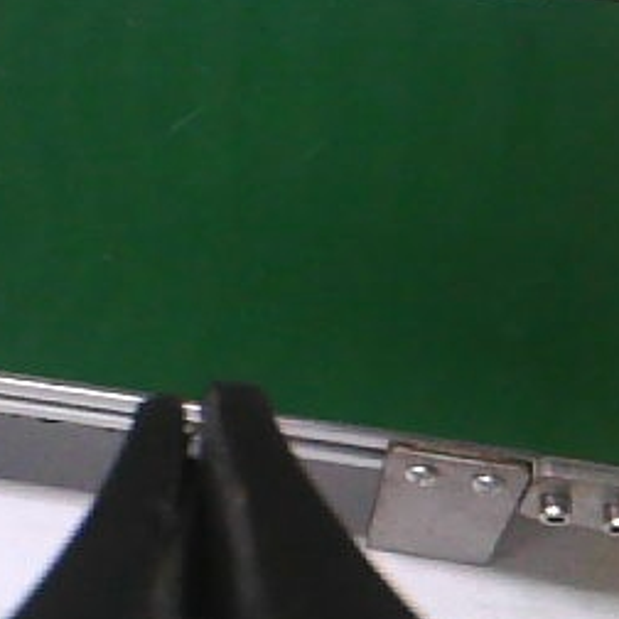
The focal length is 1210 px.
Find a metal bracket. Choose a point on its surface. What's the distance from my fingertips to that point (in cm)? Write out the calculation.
Where the fingertips would meet: pixel (224, 487), depth ≈ 11.7 cm
Metal bracket: pixel (443, 504), depth ≈ 30.1 cm
Ahead = object depth - fingertip depth = 30.1 - 11.7 = 18.4 cm
Right of the fingertips ≈ 5.9 cm
Down from the fingertips ≈ 5.5 cm
Total distance = √(ahead² + right² + down²) = √(18.4² + 5.9² + 5.5²) = 20.1 cm
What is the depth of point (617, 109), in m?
0.339
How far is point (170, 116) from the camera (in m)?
0.341
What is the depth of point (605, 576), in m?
0.331
